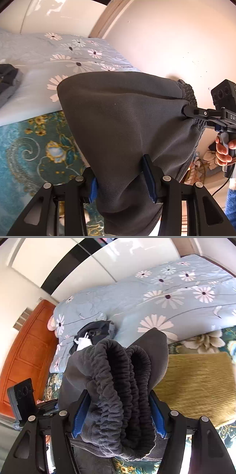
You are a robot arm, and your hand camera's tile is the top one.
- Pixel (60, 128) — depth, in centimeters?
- Around 40.5 centimeters
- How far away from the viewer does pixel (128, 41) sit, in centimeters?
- Around 219.7 centimeters
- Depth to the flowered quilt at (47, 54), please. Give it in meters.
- Around 0.563 meters
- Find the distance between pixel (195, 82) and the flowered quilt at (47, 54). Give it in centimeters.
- Around 192.9 centimeters
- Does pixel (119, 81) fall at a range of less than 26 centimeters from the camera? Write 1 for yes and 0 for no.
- 1
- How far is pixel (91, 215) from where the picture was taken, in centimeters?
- Around 26.3 centimeters
